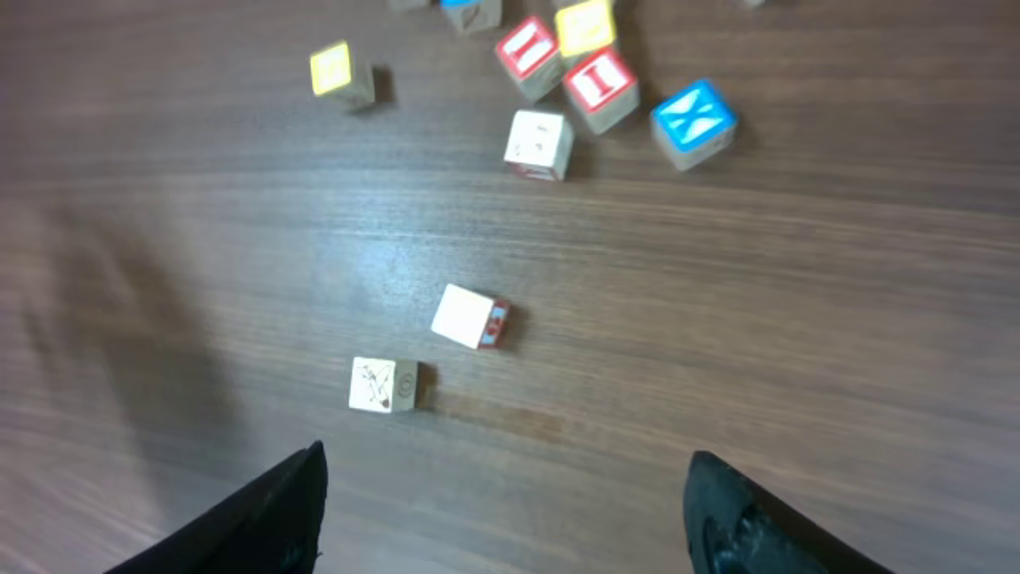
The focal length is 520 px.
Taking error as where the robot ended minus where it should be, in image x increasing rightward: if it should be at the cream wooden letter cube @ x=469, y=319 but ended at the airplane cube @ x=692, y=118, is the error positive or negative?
positive
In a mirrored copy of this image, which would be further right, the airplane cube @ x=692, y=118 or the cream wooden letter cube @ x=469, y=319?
the cream wooden letter cube
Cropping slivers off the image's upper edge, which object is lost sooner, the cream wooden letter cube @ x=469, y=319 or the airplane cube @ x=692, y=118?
the airplane cube
